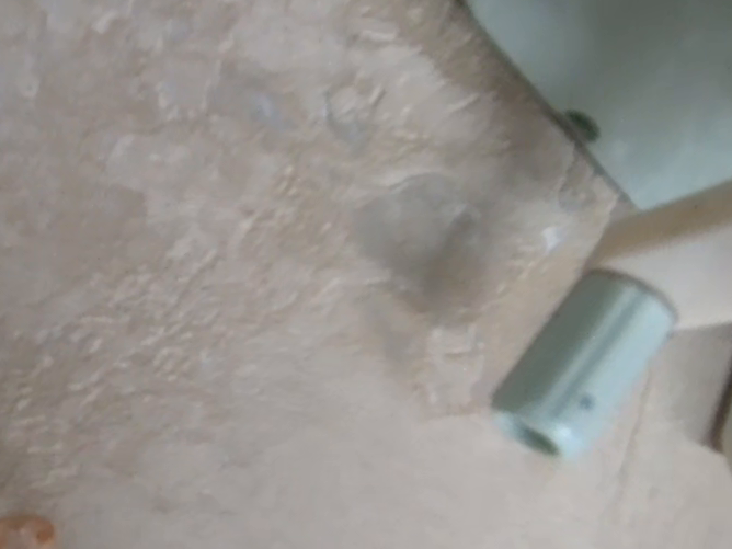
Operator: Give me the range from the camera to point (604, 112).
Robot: 11.4 cm
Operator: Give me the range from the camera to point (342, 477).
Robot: 10.6 cm
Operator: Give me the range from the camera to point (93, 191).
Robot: 9.0 cm
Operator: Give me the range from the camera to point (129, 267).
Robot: 9.2 cm
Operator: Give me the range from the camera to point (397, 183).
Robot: 11.1 cm
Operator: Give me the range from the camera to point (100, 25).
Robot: 9.1 cm
